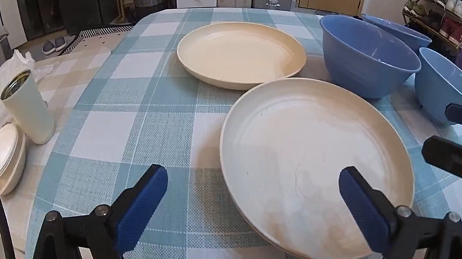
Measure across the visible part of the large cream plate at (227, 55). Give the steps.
Real size ≈ 23.4 cm
Edges: (177, 55), (306, 55)
Size in the image = 306 - 177 = 129 px
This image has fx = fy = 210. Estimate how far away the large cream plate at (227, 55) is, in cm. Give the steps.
Depth = focal length · real size / size in the image = 210 · 23.4 / 129 = 38.1 cm
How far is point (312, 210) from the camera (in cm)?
17.4
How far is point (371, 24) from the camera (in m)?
0.371
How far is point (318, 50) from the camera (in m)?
0.459
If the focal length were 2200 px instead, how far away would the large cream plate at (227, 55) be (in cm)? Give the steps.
Depth = focal length · real size / size in the image = 2200 · 23.4 / 129 = 399.1 cm
